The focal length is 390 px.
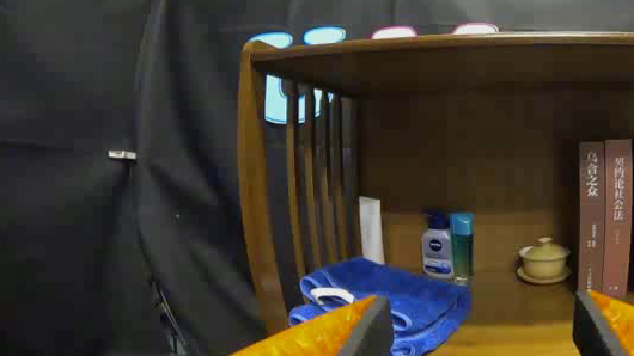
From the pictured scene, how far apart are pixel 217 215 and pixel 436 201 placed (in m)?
0.793

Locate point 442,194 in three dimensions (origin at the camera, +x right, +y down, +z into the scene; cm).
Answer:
(21.6, 3.4, 66.0)

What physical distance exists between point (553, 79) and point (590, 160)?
0.143 meters

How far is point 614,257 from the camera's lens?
0.410 meters

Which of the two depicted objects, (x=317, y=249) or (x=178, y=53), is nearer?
(x=317, y=249)

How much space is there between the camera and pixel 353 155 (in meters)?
0.692

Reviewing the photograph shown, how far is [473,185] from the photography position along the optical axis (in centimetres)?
63.5

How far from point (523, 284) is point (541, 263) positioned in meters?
0.059

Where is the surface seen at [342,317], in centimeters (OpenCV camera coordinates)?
(0.5, 5.8, 13.8)

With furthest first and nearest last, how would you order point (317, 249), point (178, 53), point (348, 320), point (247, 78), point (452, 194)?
point (178, 53), point (452, 194), point (317, 249), point (247, 78), point (348, 320)

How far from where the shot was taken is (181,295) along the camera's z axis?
51.39 inches

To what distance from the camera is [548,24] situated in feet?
2.747

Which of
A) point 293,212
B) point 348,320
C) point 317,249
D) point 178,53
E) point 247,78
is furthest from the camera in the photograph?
point 178,53

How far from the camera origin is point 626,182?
0.392m

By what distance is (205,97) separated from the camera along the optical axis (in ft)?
3.969

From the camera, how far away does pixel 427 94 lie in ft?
2.108

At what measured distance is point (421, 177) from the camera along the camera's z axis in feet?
2.207

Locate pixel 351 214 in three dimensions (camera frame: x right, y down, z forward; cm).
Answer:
(5.6, 7.1, 67.4)

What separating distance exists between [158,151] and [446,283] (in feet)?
3.579

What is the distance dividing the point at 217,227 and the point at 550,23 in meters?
1.221

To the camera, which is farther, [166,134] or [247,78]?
[166,134]

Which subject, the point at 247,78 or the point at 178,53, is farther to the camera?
the point at 178,53

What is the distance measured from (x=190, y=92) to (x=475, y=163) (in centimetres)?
96.6
